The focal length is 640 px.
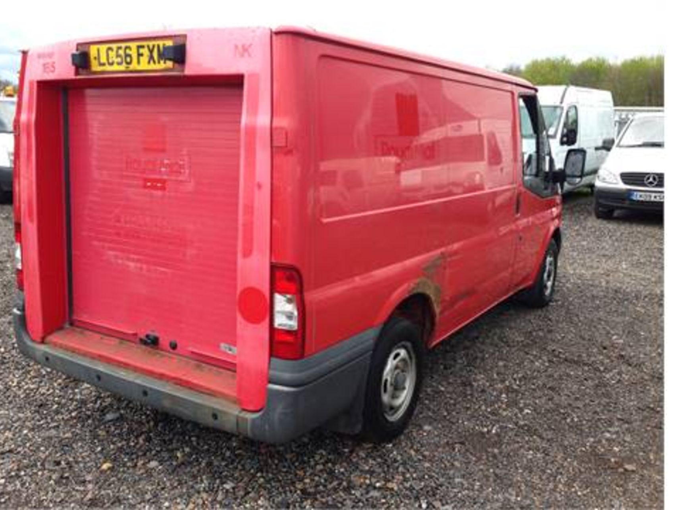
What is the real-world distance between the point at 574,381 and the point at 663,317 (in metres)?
2.13

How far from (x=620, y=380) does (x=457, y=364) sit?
4.01ft

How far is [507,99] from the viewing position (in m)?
5.12

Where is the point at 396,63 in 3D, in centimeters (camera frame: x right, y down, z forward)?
(31, -104, 349)

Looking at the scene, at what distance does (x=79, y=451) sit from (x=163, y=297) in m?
1.03

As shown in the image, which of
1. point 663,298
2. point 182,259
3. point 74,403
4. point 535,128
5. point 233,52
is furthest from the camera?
point 663,298

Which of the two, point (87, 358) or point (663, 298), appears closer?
point (87, 358)

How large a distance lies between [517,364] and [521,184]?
1.50 meters

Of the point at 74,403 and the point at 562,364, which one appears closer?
the point at 74,403

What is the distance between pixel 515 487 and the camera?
11.3ft

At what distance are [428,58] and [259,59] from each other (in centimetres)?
138

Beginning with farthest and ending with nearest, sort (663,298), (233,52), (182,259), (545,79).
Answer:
1. (545,79)
2. (663,298)
3. (182,259)
4. (233,52)

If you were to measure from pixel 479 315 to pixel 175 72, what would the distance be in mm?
3123

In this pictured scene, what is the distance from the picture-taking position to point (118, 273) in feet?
12.1

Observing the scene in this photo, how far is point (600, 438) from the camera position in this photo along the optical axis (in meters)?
4.02

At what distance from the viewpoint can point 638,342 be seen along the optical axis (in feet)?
18.9

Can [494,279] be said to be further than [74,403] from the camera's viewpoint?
Yes

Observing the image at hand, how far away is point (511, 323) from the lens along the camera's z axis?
6.11 metres

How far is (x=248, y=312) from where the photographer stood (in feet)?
9.71

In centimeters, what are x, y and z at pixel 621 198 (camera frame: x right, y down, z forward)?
(522, -105, 1195)

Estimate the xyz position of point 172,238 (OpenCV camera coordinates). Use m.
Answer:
(-0.90, -0.09, 3.42)

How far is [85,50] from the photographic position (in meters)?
3.35

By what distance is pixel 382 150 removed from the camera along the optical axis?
3.36 m
